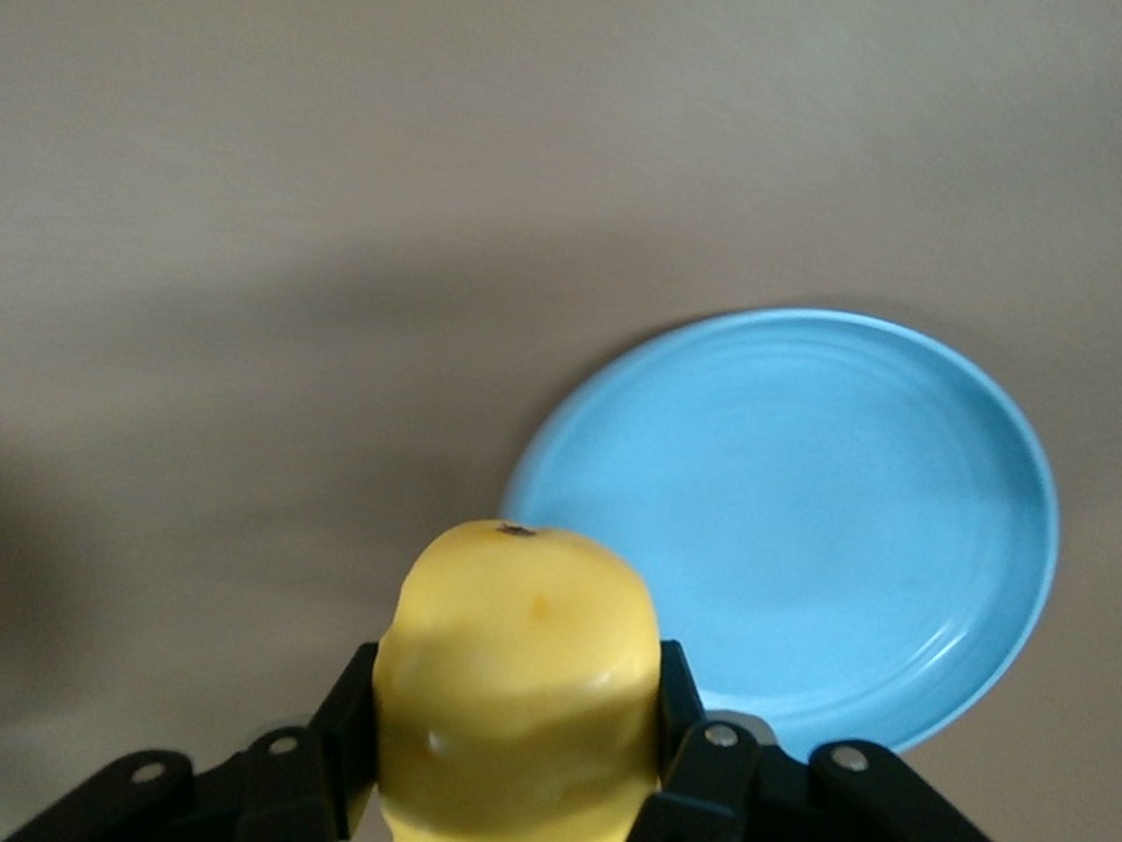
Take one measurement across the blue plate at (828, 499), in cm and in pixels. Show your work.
Actual span ≈ 18.8 cm
Edge pixels: (641, 347), (994, 679)
Span in the image = √((994 - 641)² + (679 - 347)²) = 485 px
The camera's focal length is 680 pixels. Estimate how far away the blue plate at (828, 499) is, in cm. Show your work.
Distance from the camera = focal length × actual span / span in the image = 680 × 18.8 / 485 = 26.4 cm
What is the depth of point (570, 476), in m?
0.26
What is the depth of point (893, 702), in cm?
27.9
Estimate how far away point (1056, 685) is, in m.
0.29
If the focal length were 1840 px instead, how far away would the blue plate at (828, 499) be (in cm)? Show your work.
Distance from the camera = focal length × actual span / span in the image = 1840 × 18.8 / 485 = 71.3 cm
